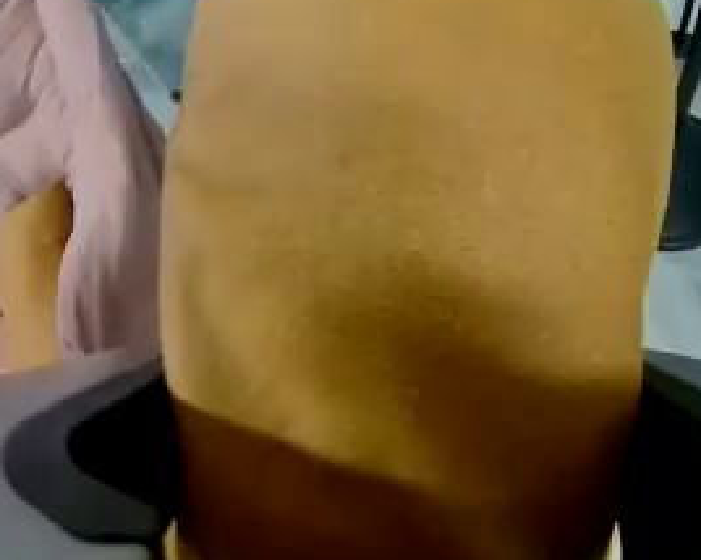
1. Work out how far the pillow at column 411, row 158 is from the camera's viewpoint.
roughly 0.065 m
2. Work out how far point column 608, row 30 is from the camera's viewpoint.
roughly 0.056 m
3. Work out how far point column 610, row 270 is from the camera's viewpoint.
roughly 0.070 m
4. Work out how far point column 213, row 150 is from the camera's viewpoint.
roughly 0.072 m
5. Work out how far point column 581, row 276 is from the camera's viewpoint.
roughly 0.069 m
6. Work out how far point column 574, row 252 is from the camera's viewpoint.
roughly 0.068 m
7. Estimate, in the real 3D scene, the distance from the pillow at column 411, row 158 to point column 547, row 362.
roughly 0.047 m
